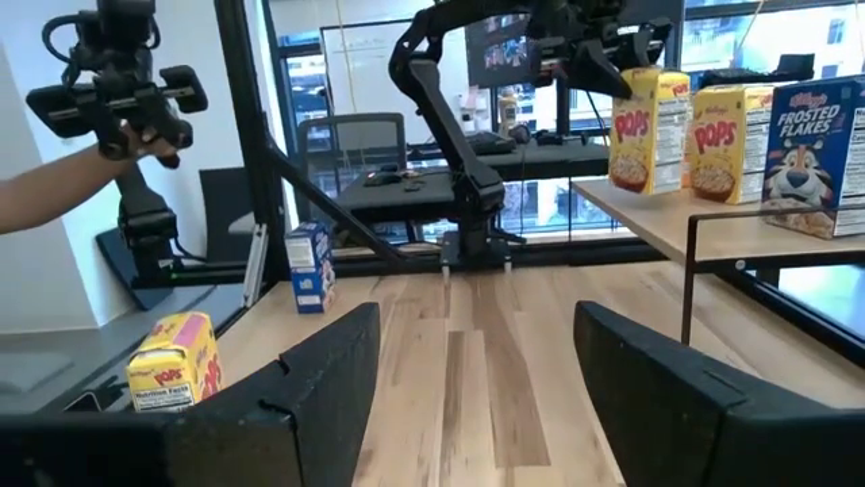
What is the maximum extent of the blue box at x=307, y=241?
1: 9.4 centimeters 2: 6.7 centimeters 3: 13.2 centimeters
3: 13.2 centimeters

What is the maximum extent of the yellow cereal box at x=650, y=115?
1: 34.9 centimeters 2: 17.8 centimeters 3: 24.9 centimeters 4: 12.7 centimeters
4: 12.7 centimeters

would the blue box at x=307, y=241 be more than 10 centimeters across
1: Yes 2: No
2: No

Give me the width of the yellow cereal box at x=650, y=115, please.
1: 4.9 centimeters 2: 2.9 centimeters 3: 8.1 centimeters
3: 8.1 centimeters

Hey, which is nearer the camera, the yellow cereal box at x=650, y=115 or the blue box at x=307, y=241?
1: the blue box 2: the yellow cereal box
2: the yellow cereal box

